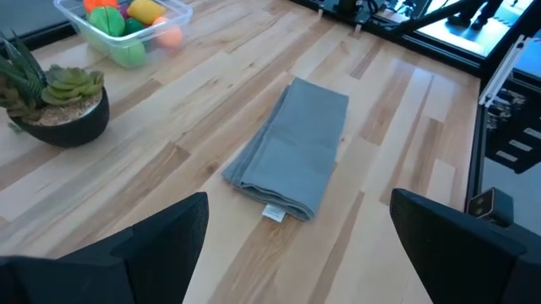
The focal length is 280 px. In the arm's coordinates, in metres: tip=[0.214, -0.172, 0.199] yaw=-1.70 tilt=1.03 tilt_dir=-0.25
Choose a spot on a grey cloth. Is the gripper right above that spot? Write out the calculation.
Grey cloth: pixel (279, 171)
Going straight down, the gripper lands at: (243, 303)
Error right in the image ≈ 0.035 m
Error up in the image ≈ 0.151 m
Image right, in the arm's axes = (cos(yaw), sin(yaw)) = (cos(-1.70), sin(-1.70)) = (-0.129, -0.992)
Image up, in the arm's axes = (-sin(yaw), cos(yaw)) = (0.992, -0.129)
Move = error right × image right + error up × image up = 0.035 × (-0.129, -0.992) + 0.151 × (0.992, -0.129) = (0.145, -0.054) m
Target = tip + move = (0.214, -0.172) + (0.145, -0.054) = (0.359, -0.226) m
Distance to move = √(0.145² + (-0.054)²) = 0.155 m
Lined up (within 0.02 m)? 0.155 ≥ 0.02, so no
